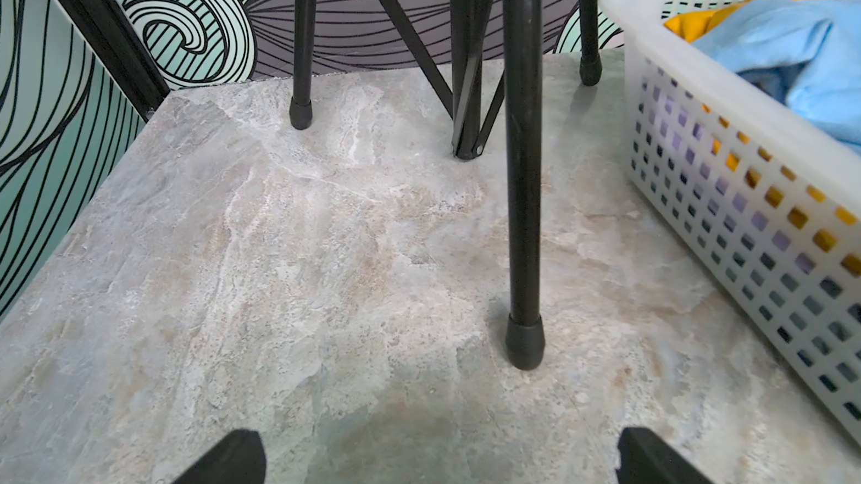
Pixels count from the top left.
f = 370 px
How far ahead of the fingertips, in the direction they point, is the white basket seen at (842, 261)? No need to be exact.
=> 4 centimeters
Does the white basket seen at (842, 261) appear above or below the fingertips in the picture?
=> Above
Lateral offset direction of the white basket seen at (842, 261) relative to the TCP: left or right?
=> Right
